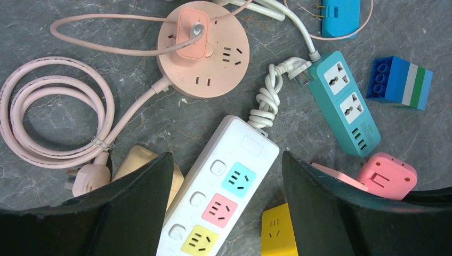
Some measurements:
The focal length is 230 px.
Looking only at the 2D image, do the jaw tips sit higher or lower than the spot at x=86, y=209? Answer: higher
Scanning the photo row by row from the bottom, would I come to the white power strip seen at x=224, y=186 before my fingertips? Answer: yes
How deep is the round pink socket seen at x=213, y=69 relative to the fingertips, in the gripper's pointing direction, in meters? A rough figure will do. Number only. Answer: 0.13
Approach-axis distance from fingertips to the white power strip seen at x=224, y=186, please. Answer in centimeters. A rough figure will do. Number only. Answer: 4
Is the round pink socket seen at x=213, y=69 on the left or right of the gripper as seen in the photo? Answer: left
